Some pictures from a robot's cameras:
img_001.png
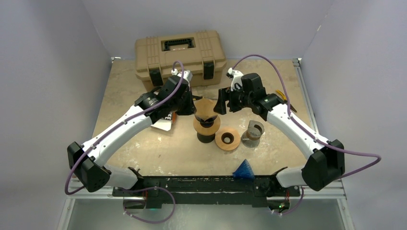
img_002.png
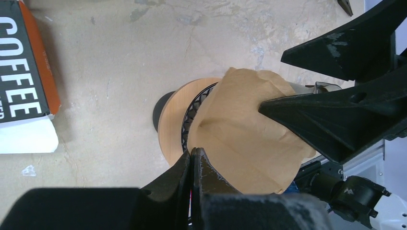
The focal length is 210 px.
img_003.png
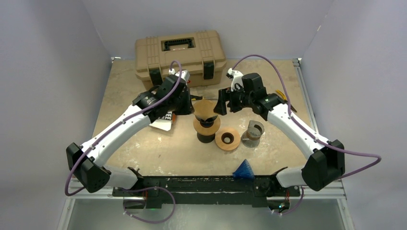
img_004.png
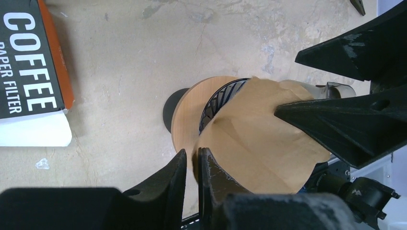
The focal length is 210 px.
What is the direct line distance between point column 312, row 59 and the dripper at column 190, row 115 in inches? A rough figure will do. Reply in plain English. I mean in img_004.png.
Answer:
Measured point to point, point column 312, row 59 and the dripper at column 190, row 115 are 6 inches apart.
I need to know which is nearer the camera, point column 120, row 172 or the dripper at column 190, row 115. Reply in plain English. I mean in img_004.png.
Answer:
Between point column 120, row 172 and the dripper at column 190, row 115, the one that comes first in depth is the dripper at column 190, row 115.
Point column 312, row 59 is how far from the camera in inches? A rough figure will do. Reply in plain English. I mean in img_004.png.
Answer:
Along the camera's viewing axis, point column 312, row 59 is 9 inches out.
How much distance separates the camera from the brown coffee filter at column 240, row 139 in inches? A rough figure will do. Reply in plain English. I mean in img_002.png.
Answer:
The brown coffee filter at column 240, row 139 lies at roughly 7 inches from the camera.
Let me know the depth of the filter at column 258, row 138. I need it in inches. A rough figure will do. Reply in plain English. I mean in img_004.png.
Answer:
The range from the camera to the filter at column 258, row 138 is 7 inches.
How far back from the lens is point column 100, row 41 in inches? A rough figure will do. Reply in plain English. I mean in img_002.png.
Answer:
Measured from the camera, point column 100, row 41 is 12 inches away.
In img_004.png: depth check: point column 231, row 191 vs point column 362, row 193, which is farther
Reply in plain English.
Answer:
Seen from the camera, of point column 231, row 191 and point column 362, row 193 the further one is point column 362, row 193.
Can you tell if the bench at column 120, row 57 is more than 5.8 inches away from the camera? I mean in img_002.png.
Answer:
Yes
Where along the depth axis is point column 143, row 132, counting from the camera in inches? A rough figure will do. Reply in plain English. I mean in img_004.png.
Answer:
The camera is separated from point column 143, row 132 by 14 inches.
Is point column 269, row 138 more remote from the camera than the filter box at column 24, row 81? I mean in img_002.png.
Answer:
No
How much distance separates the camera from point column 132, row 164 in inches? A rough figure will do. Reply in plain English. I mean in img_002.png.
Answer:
Looking through the camera, point column 132, row 164 is about 14 inches away.
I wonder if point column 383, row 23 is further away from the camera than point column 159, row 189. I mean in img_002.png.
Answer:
Yes
